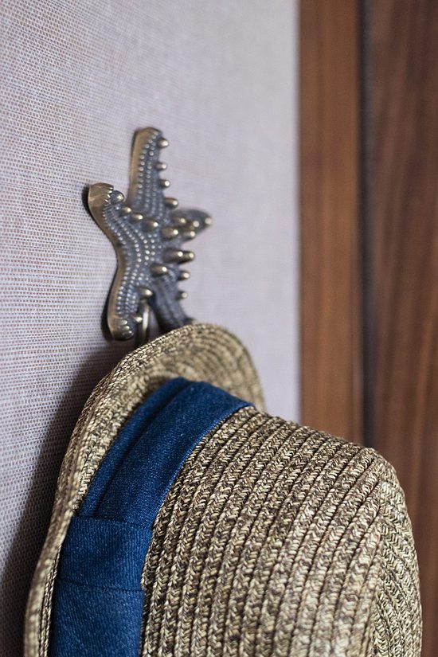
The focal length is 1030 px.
Query: What distance separates the navy blue ribbon at 127,519 from the camera (cm)?
Result: 34.5
Query: need distance the navy blue ribbon at 127,519 to the fedora hat at 235,522
(in cm)
Result: 3.6
Query: distance camera the hat brim at 106,424
(in cm)
Result: 36.5
